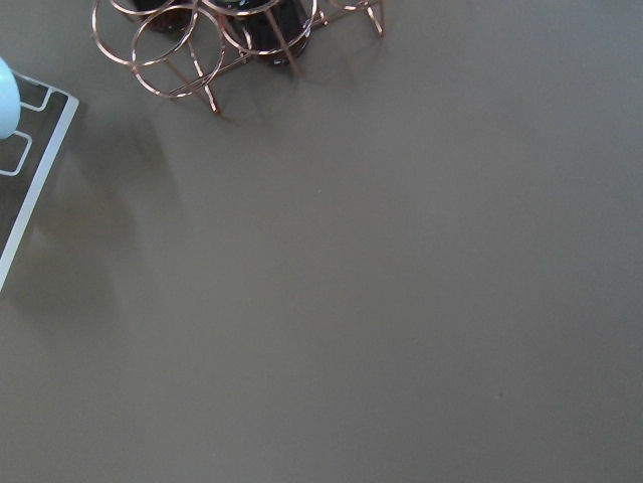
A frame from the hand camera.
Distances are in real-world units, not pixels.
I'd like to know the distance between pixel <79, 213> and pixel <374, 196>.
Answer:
29.2 cm.
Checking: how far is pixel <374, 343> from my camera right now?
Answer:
40.3 cm.
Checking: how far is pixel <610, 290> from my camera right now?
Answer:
38.4 cm.
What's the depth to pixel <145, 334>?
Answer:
43.3 cm.
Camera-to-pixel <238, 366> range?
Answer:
41.8 cm.
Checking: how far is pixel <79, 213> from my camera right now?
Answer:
46.5 cm.
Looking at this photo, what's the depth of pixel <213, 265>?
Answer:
43.4 cm.
